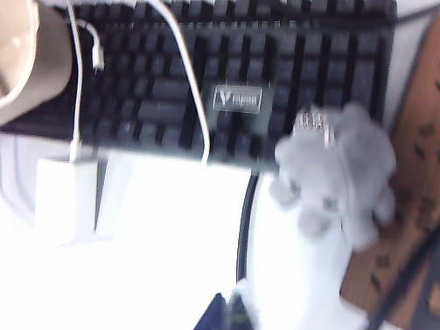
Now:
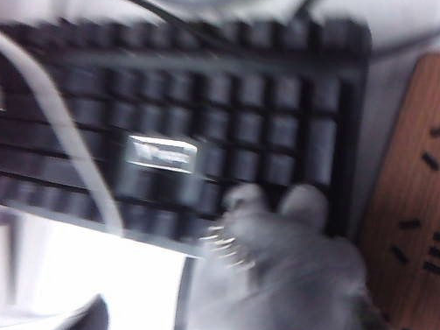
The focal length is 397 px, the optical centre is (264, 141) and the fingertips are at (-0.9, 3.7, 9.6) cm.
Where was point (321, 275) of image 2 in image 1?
[373, 137]
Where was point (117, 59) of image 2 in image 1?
[206, 27]
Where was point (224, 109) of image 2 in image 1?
[291, 59]
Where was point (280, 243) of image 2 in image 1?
[347, 120]
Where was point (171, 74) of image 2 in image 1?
[250, 36]
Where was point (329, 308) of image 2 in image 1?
[381, 155]
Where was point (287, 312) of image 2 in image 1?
[356, 151]
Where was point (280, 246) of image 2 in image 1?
[348, 121]
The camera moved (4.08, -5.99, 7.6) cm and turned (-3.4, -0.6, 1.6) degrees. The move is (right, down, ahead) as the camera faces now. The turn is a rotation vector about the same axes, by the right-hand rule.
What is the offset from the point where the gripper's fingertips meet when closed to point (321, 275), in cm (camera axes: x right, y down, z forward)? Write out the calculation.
In image 1: (373, 137)
Lens distortion: small
Without the rotation = (373, 137) rotated by (3.4, 0.6, -1.6) degrees = (377, 110)
Parallax in y = 110 - 275 = -165 px
Pixels from centre = 110 - 141 = -31 px
Depth = (focal length · move down - pixels from centre · move ahead) / parallax = (397 · (-5.99) - (-31) · 7.6) / (-165) = (-2378.03 - (-235.6)) / (-165) = -2142.43 / (-165) = 13.0 cm
Right of the camera = (x - centre x) · depth / focal length = (321 - 264) · 13.0 / 397 = 1.9 cm
Down from the camera = (y - centre y) · depth / focal length = (275 - 141) · 13.0 / 397 = 4.4 cm
From the fingertips = (right, down, depth) - fingertips = (1.9, 4.4, 13.0) - (-0.9, 3.7, 9.6) = (2.8, 0.7, 3.4) cm
Between the fingers? no
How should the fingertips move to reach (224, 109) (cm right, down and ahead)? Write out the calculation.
In image 1: (291, 59)
Lens distortion: small
Without the rotation = (291, 59) rotated by (3.4, 0.6, -1.6) degrees = (293, 33)
Parallax in y = 33 - 109 = -76 px
Pixels from centre = 33 - 141 = -108 px
Depth = (focal length · move down - pixels from centre · move ahead) / parallax = (397 · (-5.99) - (-108) · 7.6) / (-76) = (-2378.03 - (-820.8)) / (-76) = -1557.23 / (-76) = 20.5 cm
Right of the camera = (x - centre x) · depth / focal length = (224 - 264) · 20.5 / 397 = -2.1 cm
Down from the camera = (y - centre y) · depth / focal length = (109 - 141) · 20.5 / 397 = -1.7 cm
From the fingertips = (right, down, depth) - fingertips = (-2.1, -1.7, 20.5) - (-0.9, 3.7, 9.6) = (-1.2, -5.4, 10.9) cm
Between the fingers? no
